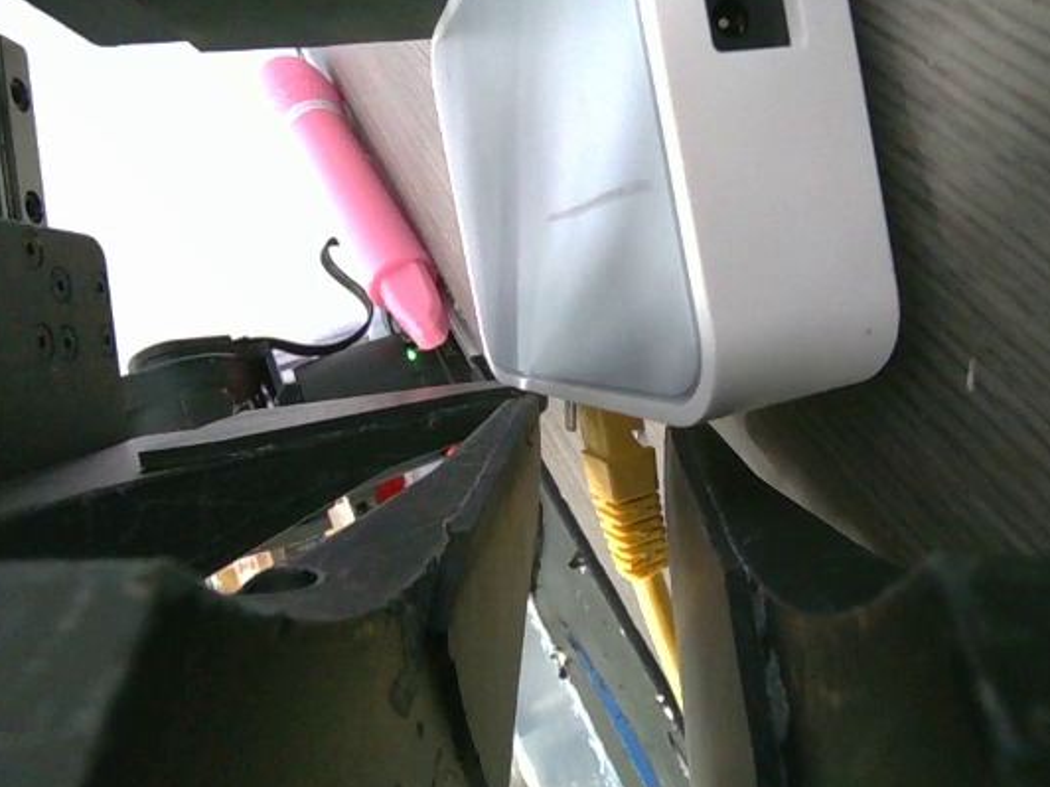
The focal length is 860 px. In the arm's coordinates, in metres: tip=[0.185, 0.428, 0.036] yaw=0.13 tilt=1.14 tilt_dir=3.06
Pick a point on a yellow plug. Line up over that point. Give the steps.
Yellow plug: at (620, 464)
Where the gripper would land: (697, 386)
Offset right in the picture ≈ 0.014 m, after correcting for the viewing angle (in raw pixels, the point is left of the landing spot)
Offset up in the picture ≈ 0.003 m
Picture right, in the arm's axes = (cos(yaw), sin(yaw)) = (cos(0.13), sin(0.13)) = (0.992, 0.130)
Picture up, in the arm's axes = (-sin(yaw), cos(yaw)) = (-0.130, 0.992)
Move = offset right × picture right + offset up × picture up = 0.014 × (0.992, 0.130) + 0.003 × (-0.130, 0.992) = (0.013, 0.005) m
Target = tip + move = (0.185, 0.428) + (0.013, 0.005) = (0.198, 0.433) m
Length of the move = √(0.013² + 0.005²) = 0.014 m
Lined up to begin with (within 0.02 m)? 0.014 < 0.02, so yes
